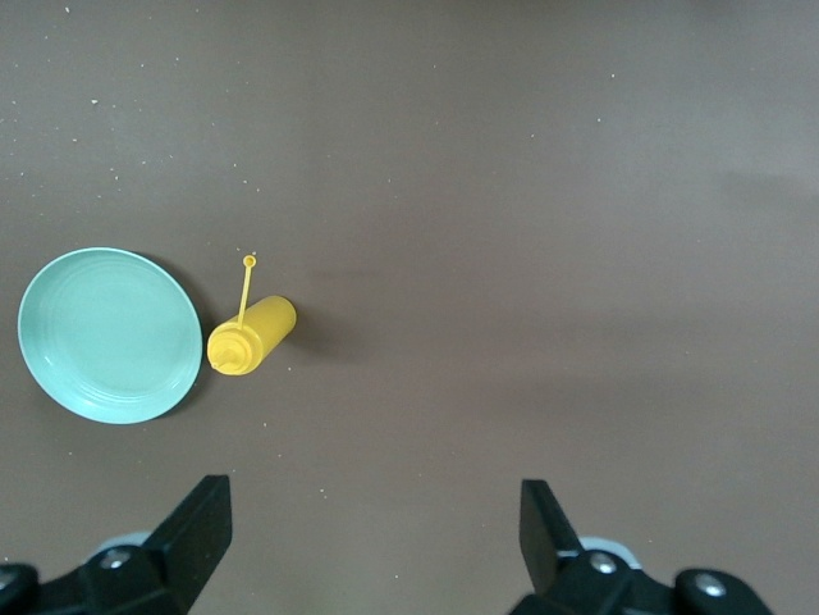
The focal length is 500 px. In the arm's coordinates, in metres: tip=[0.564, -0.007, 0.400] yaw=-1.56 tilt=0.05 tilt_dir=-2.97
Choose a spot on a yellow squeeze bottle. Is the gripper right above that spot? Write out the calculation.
Yellow squeeze bottle: at (243, 340)
Going straight down, the gripper lands at: (397, 305)
Gap right in the picture ≈ -0.127 m
Gap up in the picture ≈ -0.005 m
Picture right, in the arm's axes = (cos(yaw), sin(yaw)) = (cos(-1.56), sin(-1.56)) = (0.011, -1.000)
Picture up, in the arm's axes = (-sin(yaw), cos(yaw)) = (1.000, 0.011)
Move = gap right × picture right + gap up × picture up = -0.127 × (0.011, -1.000) + (-0.005) × (1.000, 0.011) = (-0.006, 0.127) m
Goal = tip + move = (0.564, -0.007) + (-0.006, 0.127) = (0.558, 0.120) m
Distance to move = √((-0.006)² + 0.127²) = 0.127 m
Lined up (within 0.02 m)? 0.127 ≥ 0.02, so no
